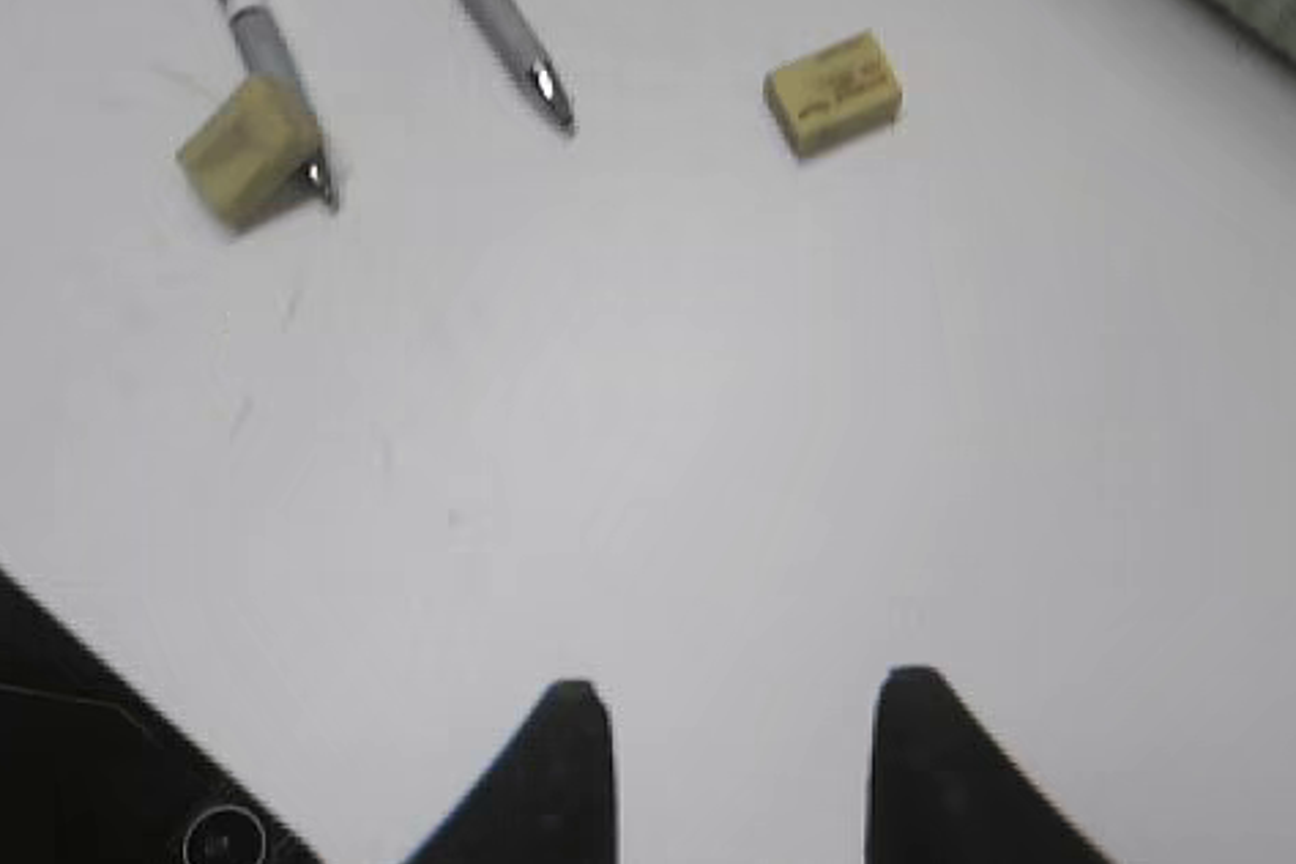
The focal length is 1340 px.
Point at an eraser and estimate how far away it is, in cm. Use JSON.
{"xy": [835, 88], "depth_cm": 35.2}
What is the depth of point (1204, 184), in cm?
36.4
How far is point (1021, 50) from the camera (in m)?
0.371
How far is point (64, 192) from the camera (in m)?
0.346
